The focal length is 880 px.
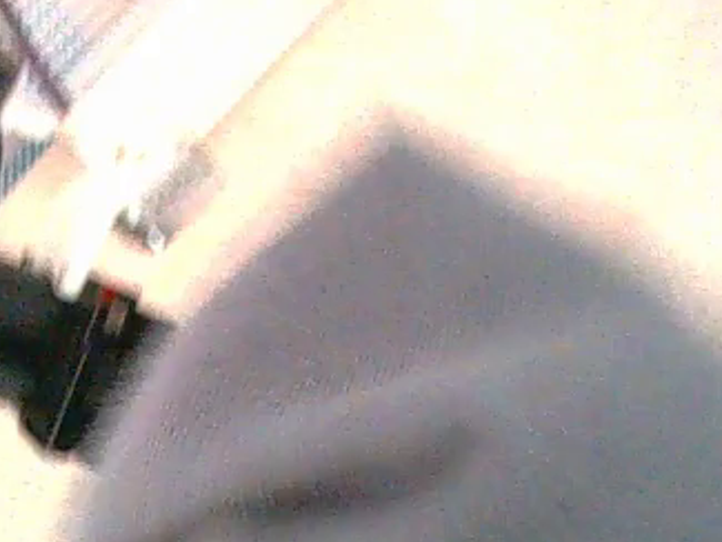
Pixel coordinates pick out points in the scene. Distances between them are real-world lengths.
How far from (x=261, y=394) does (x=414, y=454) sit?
1.5 cm

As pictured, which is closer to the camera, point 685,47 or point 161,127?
point 685,47

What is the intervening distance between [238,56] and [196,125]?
54 millimetres

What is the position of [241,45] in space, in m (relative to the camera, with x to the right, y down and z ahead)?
(-0.080, -0.149, 0.582)

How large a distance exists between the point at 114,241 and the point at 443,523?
1.786 ft

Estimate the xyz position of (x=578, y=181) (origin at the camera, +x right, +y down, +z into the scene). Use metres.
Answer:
(0.107, -0.045, 0.466)

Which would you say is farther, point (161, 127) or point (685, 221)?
point (161, 127)

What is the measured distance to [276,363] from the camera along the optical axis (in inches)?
3.14

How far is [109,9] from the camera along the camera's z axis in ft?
2.435

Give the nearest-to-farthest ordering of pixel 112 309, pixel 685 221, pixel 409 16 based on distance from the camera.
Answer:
pixel 112 309
pixel 685 221
pixel 409 16

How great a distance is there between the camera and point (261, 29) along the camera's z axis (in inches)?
23.26

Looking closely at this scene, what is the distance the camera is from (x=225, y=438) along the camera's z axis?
7.6 centimetres

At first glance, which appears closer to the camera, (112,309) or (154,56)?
(112,309)

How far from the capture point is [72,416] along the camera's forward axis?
0.294 metres

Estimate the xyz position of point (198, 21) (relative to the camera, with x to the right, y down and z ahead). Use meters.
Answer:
(-0.099, -0.152, 0.531)

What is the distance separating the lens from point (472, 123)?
0.520 meters

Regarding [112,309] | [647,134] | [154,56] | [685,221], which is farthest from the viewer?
[154,56]

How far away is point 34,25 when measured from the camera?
2.291 ft

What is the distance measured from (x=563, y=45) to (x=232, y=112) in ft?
0.734

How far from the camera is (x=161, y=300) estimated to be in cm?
53.4

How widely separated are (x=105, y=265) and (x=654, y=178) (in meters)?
0.340

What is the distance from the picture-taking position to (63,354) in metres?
0.301

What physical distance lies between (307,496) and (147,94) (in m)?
0.493
